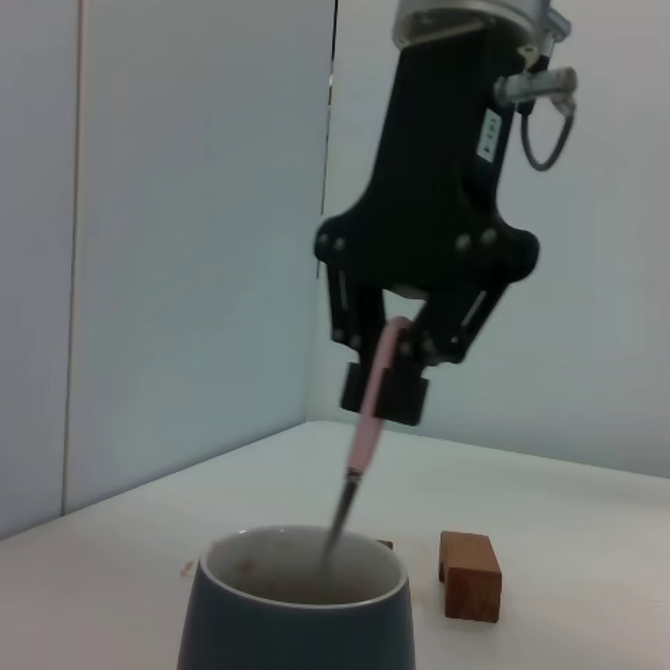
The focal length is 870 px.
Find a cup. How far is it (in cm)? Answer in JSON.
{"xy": [264, 612], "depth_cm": 27.9}
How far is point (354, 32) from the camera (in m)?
0.958
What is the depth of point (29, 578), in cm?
52.3
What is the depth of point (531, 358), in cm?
90.9
